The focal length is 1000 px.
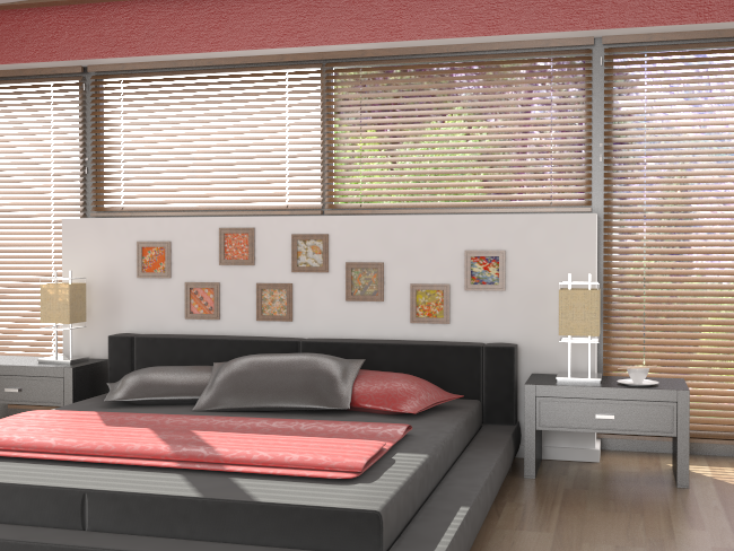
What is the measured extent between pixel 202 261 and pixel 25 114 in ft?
5.15

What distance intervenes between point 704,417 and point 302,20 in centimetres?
290

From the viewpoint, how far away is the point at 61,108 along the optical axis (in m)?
5.85

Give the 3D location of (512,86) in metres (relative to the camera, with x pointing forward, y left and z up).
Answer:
(5.27, -0.76, 0.99)

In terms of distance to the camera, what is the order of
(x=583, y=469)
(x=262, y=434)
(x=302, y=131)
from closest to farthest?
(x=262, y=434)
(x=583, y=469)
(x=302, y=131)

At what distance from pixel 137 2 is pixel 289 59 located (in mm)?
916

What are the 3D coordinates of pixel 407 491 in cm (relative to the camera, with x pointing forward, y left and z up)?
(311, -12, -67)

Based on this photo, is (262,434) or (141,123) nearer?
(262,434)

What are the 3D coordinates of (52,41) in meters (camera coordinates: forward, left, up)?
(5.65, 1.80, 1.34)

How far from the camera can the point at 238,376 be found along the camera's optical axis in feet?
14.7

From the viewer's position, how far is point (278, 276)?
17.2 ft

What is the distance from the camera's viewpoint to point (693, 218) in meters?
5.01

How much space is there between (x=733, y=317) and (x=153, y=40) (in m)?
3.38

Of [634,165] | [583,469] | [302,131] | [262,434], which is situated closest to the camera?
[262,434]

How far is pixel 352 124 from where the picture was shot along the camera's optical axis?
5.48 m

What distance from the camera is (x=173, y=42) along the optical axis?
5.47m

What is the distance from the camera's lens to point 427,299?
5067mm

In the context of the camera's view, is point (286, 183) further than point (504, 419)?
Yes

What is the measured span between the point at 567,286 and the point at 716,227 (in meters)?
0.81

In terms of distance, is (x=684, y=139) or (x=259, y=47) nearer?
(x=684, y=139)

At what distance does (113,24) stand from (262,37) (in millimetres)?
897

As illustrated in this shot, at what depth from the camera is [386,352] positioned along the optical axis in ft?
16.2

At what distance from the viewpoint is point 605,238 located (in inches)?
201
